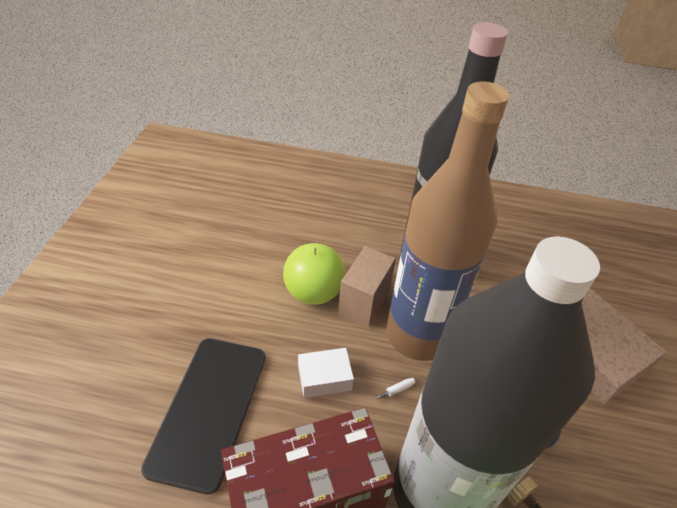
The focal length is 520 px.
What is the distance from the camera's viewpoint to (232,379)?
53.0 centimetres

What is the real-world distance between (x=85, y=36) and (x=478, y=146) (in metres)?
2.481

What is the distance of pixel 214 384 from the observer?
52.5cm

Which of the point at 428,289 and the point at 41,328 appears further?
the point at 41,328

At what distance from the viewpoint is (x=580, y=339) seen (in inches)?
10.51

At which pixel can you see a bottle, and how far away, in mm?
(501,383), 274 mm

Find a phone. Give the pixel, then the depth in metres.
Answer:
[205,416], 0.501 metres

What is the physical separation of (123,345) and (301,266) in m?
0.210

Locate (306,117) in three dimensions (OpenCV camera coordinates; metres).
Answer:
(-0.121, -0.522, 1.979)

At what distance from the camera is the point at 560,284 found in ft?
0.790

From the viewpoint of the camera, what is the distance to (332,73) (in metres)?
2.224

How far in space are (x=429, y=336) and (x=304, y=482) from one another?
0.199 m

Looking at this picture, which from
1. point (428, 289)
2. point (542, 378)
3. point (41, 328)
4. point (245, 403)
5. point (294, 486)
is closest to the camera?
point (542, 378)

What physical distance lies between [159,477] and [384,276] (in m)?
0.293

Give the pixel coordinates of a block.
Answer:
(325, 372)

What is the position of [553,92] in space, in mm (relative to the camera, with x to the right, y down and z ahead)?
(918, -687, 2207)

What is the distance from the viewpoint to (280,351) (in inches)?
22.26

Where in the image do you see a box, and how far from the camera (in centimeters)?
(366, 285), 55.8 centimeters

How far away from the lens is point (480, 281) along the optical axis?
65.0cm

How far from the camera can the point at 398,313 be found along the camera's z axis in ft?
1.765

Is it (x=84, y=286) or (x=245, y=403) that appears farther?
(x=84, y=286)
